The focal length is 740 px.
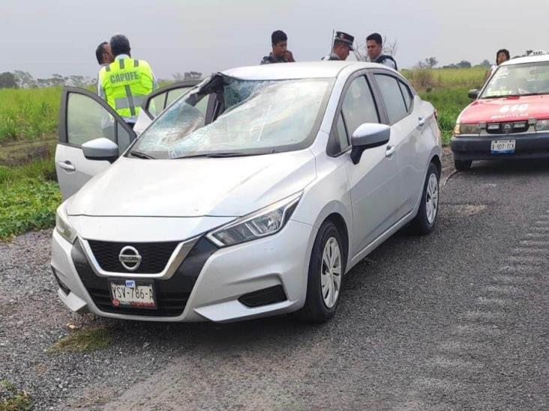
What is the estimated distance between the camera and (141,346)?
4547 millimetres

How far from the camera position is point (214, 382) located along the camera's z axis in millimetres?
3975

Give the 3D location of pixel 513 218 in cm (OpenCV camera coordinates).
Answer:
(242, 13, 755)

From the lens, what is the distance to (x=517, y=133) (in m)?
10.0

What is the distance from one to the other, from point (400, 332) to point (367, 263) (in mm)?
1656

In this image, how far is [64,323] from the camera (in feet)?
16.6

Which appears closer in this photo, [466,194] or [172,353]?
[172,353]

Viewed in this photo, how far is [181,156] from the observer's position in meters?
5.16

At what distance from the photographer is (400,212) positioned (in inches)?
243

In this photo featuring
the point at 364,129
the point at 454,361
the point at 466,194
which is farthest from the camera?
the point at 466,194

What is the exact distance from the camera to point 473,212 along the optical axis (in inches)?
313

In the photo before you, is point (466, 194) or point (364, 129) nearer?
point (364, 129)

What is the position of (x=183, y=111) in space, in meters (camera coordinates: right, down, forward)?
(-0.71, -0.74, 5.83)

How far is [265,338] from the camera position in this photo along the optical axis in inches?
179

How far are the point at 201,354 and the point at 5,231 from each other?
4.24 meters

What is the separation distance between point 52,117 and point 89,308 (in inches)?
579

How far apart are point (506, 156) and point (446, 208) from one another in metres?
2.34

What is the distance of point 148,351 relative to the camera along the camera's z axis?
14.7 feet

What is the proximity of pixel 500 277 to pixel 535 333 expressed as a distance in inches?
46.3

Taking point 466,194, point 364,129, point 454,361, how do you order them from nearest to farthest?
point 454,361, point 364,129, point 466,194

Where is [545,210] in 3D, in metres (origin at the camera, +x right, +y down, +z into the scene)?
(2.86, 0.06, 7.84)

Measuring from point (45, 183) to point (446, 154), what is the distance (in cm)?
661

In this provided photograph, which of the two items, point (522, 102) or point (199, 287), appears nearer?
point (199, 287)
